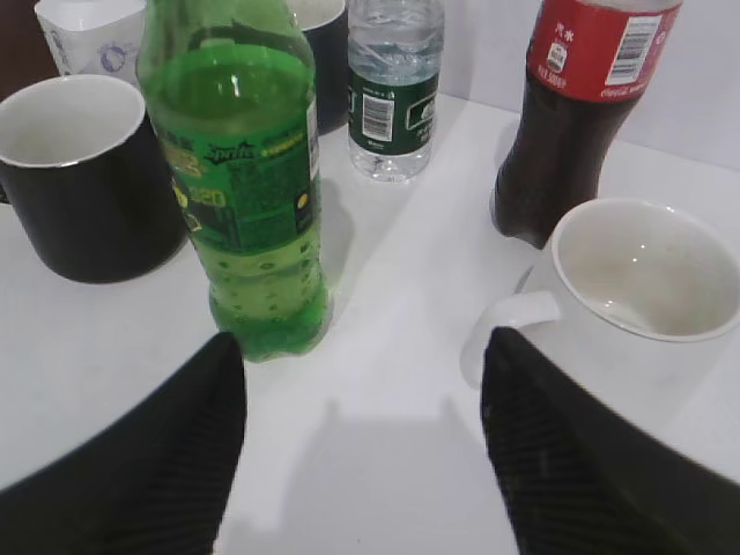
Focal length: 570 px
Suppose the arm on whichever side of the frame is closer handles the white mug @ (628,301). Is that the left-side arm?
No.

To pan the camera from the cup toward the white mug, which way should it not turn, left or right?
Left.

To slide the cup toward the centre of the photo, which side of it should you push on, left or right?
Left.

